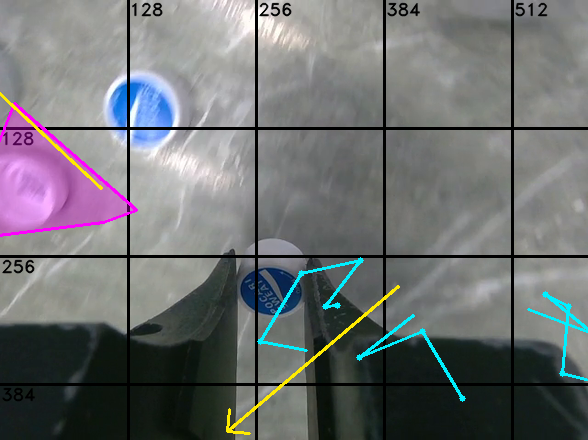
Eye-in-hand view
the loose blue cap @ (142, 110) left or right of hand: Left.
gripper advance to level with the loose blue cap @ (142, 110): 0.038 meters.
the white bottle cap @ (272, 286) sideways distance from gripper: Left: 0.002 meters.
